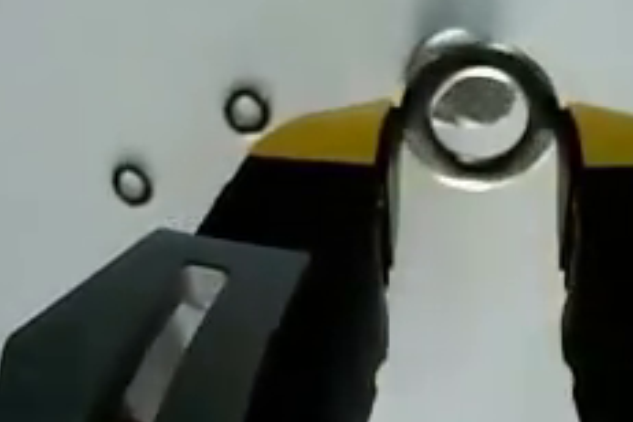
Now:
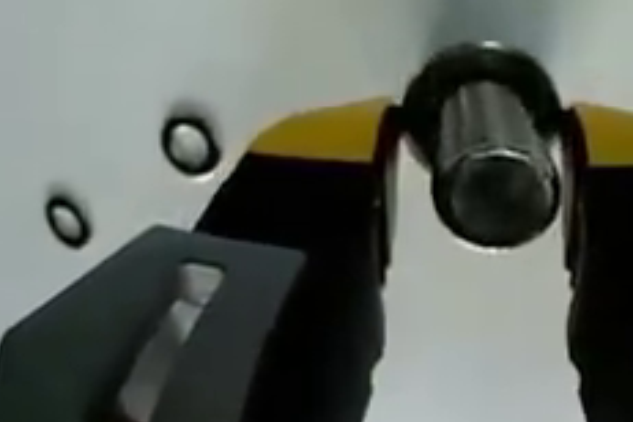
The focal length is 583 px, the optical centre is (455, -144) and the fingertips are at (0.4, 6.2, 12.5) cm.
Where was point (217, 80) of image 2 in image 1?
[262, 64]
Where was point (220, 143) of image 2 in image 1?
[267, 110]
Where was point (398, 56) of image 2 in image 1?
[404, 53]
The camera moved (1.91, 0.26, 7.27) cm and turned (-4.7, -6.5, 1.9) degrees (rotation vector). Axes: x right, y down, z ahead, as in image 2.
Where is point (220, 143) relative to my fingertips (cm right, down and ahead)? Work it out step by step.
Match in image 1: (267, 110)
Lens distortion: too large to triangulate
Depth by eye ≈ 13.2 cm
Right of the camera ≈ -6.2 cm
Down from the camera ≈ 7.6 cm
From the fingertips = (right, down, depth) − fingertips = (-6.2, 7.6, 13.2) − (0.4, 6.2, 12.5) = (-6.6, 1.4, 0.7) cm
If I closed now, would that point be between the fingertips? no
